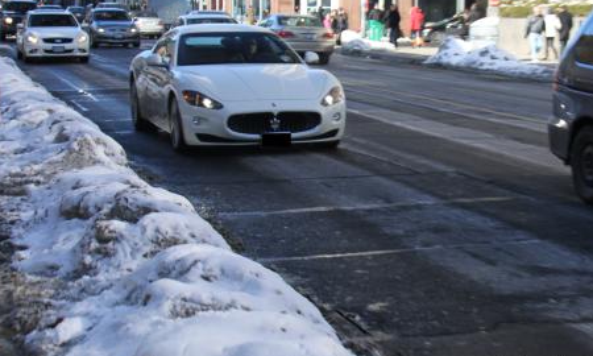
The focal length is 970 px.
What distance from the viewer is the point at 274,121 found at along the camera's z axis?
10.7 meters

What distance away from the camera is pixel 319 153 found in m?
11.1

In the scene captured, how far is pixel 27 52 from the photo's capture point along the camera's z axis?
93.6 ft

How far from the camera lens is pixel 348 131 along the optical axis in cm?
1335

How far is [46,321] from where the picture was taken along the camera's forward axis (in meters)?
4.90

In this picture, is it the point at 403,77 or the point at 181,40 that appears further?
the point at 403,77

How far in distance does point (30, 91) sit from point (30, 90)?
14.6 inches

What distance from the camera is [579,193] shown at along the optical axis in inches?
328

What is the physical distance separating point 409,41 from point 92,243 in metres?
46.2

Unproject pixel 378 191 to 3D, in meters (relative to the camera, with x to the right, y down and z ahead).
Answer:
(0.75, 0.13, 8.79)

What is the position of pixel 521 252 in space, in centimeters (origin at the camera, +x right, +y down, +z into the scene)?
(154, 51, 661)

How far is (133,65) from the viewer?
1389 centimetres

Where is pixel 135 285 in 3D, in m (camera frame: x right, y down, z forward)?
(-0.81, 0.54, 4.91)

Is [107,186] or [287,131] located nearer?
[107,186]

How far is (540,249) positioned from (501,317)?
1.56 m

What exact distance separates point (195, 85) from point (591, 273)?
19.2 ft

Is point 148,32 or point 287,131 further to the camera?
point 148,32

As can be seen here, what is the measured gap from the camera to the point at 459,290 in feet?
18.8

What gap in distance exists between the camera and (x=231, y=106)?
10.6 meters

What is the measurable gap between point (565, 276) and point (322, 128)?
17.3ft

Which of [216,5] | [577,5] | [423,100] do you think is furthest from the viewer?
[216,5]

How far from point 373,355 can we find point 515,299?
4.36 ft

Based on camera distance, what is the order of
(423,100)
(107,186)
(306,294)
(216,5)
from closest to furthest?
1. (306,294)
2. (107,186)
3. (423,100)
4. (216,5)
